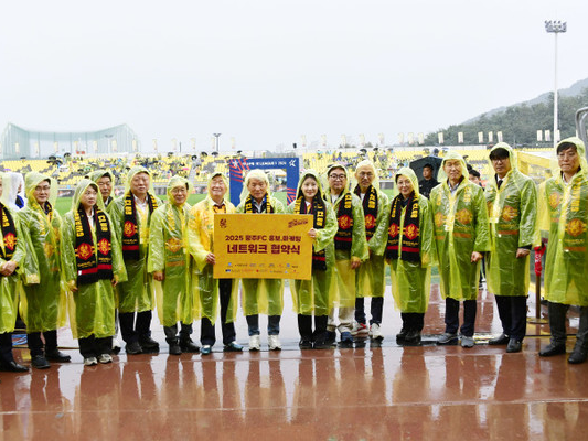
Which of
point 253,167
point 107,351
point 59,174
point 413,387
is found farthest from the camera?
point 59,174

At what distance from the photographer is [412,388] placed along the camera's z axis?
13.0 feet

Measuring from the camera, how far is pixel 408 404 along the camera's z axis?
368cm

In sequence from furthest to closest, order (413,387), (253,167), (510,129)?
(510,129) > (253,167) > (413,387)

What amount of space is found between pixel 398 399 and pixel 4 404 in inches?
110

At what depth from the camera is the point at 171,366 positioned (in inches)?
177

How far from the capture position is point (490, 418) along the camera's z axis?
3.43 metres

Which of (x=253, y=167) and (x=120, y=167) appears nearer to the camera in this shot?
(x=253, y=167)

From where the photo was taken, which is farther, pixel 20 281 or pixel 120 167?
pixel 120 167

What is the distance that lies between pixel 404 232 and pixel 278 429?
238 centimetres

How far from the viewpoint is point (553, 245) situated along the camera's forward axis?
15.1 ft

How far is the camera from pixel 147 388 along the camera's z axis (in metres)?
4.01

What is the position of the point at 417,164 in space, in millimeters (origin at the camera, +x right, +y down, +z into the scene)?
(2040, -921, 8946)

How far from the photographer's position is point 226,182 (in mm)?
4982

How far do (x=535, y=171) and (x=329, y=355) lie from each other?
15.9ft

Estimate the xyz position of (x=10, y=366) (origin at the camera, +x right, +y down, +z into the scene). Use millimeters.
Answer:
(-2372, 1223, 4440)

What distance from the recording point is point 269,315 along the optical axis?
497 cm

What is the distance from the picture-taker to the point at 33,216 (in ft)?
15.1

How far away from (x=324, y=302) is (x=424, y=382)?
1.24 metres

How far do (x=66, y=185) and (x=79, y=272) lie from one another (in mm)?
35626

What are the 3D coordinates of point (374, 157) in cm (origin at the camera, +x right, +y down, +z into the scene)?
(641, -506, 4305)

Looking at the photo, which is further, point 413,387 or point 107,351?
point 107,351

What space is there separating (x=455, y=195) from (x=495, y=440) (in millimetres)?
2355
